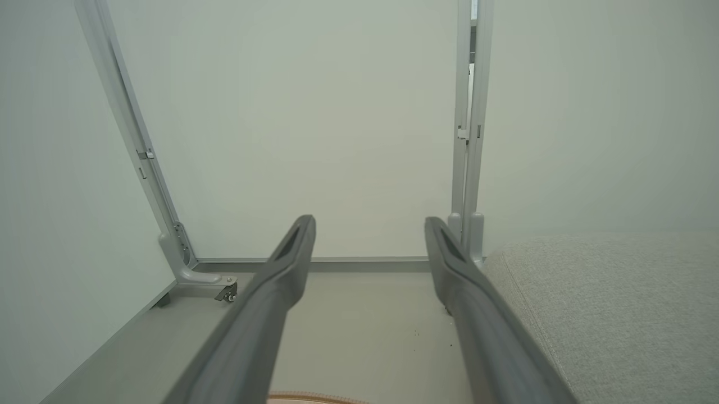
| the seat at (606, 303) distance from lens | 0.319 meters |
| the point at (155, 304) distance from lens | 0.925 meters |
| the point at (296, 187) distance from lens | 0.879 meters |
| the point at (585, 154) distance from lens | 0.726 meters |
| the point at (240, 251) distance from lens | 1.004 meters |
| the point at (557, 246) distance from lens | 0.445 meters |
